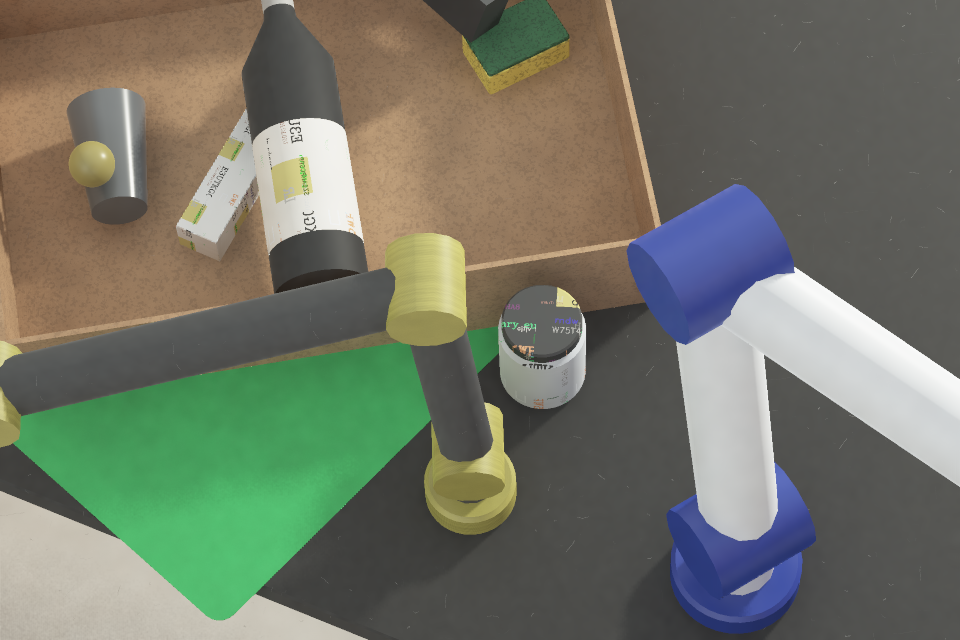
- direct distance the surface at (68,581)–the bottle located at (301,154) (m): 1.0
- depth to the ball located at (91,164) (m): 2.8
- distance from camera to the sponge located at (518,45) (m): 3.0
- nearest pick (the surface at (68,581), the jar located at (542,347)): jar located at (542,347)
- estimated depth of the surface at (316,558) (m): 2.8
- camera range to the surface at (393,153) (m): 2.9
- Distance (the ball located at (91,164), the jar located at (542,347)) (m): 0.5
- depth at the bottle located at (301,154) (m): 2.8
